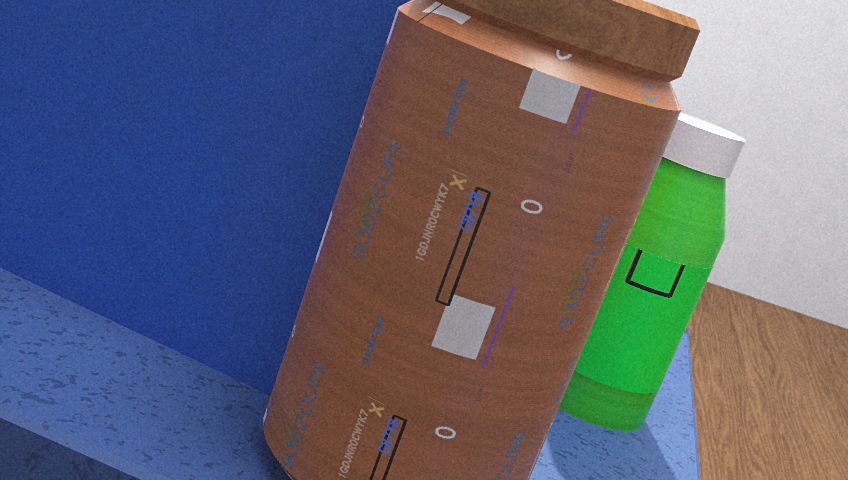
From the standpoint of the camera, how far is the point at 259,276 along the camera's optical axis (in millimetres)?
301

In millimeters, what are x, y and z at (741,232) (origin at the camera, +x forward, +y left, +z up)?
(3320, -981, 23)

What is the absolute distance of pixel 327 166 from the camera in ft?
0.947

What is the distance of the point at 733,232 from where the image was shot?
332.1 cm

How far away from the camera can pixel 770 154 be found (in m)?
3.250

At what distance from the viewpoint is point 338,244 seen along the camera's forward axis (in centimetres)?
25.1

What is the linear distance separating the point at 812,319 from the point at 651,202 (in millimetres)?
3232

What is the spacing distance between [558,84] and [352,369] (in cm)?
8.0

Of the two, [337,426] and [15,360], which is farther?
[15,360]

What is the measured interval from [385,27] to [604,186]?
79 millimetres

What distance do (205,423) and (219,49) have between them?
0.329 feet

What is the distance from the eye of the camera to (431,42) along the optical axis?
0.755ft

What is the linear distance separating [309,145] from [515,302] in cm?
8.3

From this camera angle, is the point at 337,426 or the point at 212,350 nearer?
the point at 337,426

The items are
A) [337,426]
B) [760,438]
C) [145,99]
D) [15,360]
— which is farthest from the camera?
[760,438]

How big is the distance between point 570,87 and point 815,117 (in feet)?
10.575

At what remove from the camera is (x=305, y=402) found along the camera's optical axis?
0.837 ft

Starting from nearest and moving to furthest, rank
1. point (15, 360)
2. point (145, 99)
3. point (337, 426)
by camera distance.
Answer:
point (337, 426)
point (15, 360)
point (145, 99)

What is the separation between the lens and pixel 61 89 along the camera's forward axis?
1.012 feet

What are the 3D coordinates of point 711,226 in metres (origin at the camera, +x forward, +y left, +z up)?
(0.350, -0.094, 0.004)

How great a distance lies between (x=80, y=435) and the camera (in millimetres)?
255

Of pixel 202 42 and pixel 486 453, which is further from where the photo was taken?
pixel 202 42

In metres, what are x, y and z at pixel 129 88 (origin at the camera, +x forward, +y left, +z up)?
(0.302, 0.083, 0.043)
